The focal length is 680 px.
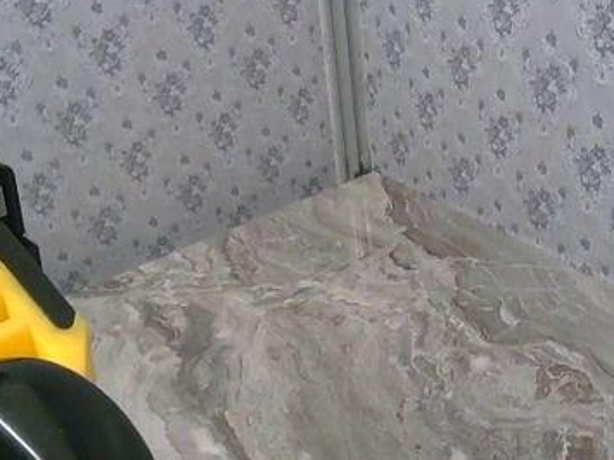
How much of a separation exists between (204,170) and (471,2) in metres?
0.370

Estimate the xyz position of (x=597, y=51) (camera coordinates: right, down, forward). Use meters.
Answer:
(0.250, -0.154, 0.587)

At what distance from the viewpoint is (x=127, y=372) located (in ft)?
2.002

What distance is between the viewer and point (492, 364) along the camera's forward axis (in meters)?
0.562

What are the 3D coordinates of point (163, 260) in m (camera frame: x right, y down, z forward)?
(-0.166, 0.035, 0.777)

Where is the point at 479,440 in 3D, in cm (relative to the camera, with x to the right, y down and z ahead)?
(12.7, 15.5, 49.3)

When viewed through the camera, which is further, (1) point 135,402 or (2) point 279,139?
(2) point 279,139

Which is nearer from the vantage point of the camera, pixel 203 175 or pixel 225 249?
pixel 225 249

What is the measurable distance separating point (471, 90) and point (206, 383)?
1.365 ft

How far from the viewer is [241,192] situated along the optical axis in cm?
89.4

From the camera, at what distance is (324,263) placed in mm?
728

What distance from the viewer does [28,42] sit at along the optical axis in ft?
2.256

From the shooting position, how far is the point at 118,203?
0.804m

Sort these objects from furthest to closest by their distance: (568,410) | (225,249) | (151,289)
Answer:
(225,249), (151,289), (568,410)

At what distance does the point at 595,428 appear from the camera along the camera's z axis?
1.608ft

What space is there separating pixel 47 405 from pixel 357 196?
2.525ft

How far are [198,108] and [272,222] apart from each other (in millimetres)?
163

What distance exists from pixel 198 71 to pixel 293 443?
46.6 cm

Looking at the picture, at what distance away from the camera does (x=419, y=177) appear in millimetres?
868

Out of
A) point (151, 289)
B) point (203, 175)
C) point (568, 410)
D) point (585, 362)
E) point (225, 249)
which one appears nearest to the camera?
point (568, 410)

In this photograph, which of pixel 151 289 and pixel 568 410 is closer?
pixel 568 410

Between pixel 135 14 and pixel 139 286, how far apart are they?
29.4 centimetres

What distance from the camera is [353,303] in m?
0.659
